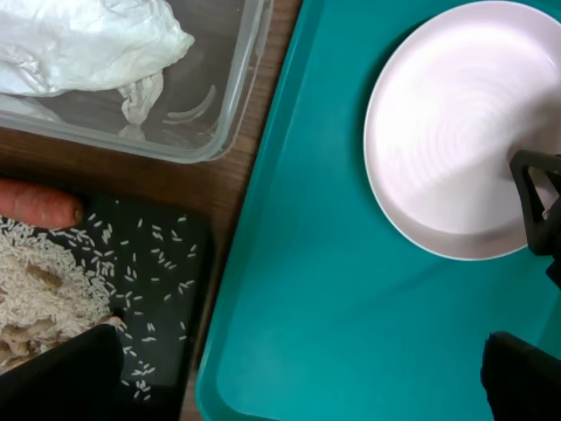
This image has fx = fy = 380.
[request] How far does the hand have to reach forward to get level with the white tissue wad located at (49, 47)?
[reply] Approx. 6.6 inches.
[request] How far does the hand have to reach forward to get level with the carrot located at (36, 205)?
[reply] Approx. 5.9 inches.
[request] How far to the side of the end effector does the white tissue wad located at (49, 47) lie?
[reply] Left: 5.8 inches.
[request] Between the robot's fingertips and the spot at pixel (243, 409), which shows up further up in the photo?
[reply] The robot's fingertips.
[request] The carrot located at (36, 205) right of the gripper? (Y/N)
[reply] N.
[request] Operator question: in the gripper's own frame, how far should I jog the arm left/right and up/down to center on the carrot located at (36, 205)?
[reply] Left: 6.8 inches, down: 1.2 inches.
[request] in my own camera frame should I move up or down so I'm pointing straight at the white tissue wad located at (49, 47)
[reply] Up.
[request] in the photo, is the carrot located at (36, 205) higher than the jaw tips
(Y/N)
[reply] Y.
